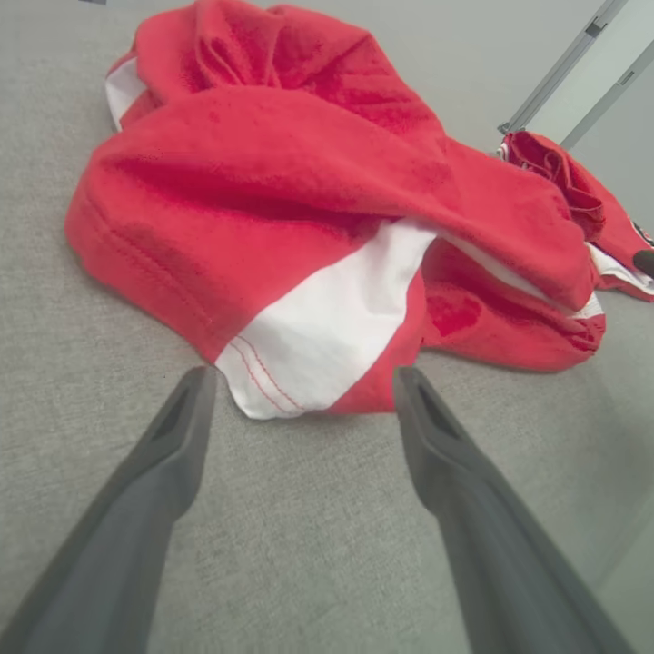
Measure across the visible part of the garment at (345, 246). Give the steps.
Actual size ~ 25.6 cm
Edge pixels: (109, 104), (551, 371)
Size in the image = sqrt((551 - 109)**2 + (371 - 104)**2) = 516 px
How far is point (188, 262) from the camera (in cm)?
14.4
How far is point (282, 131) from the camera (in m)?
0.155
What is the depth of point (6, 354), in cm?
13.1
